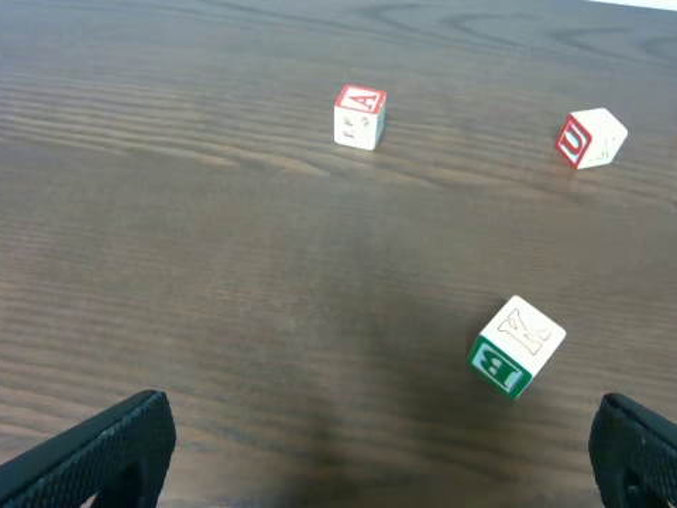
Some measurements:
The spot at pixel (x=559, y=339) has a depth from the camera of 20cm.
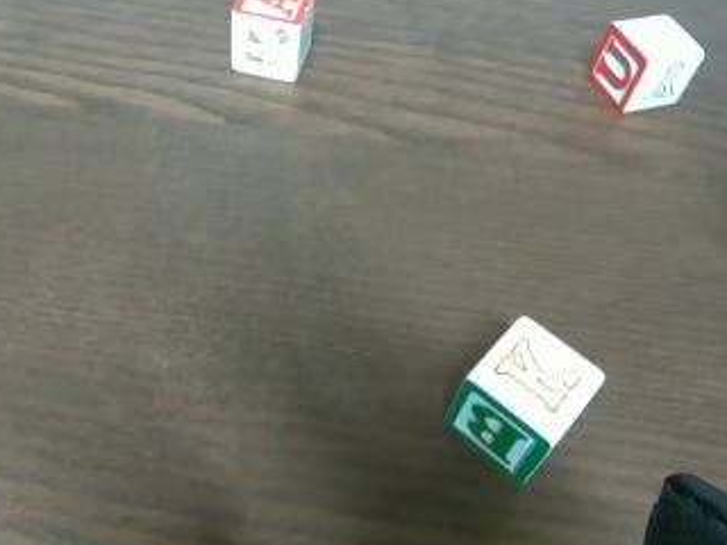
The spot at pixel (x=557, y=305) has a depth from the camera of 27cm.
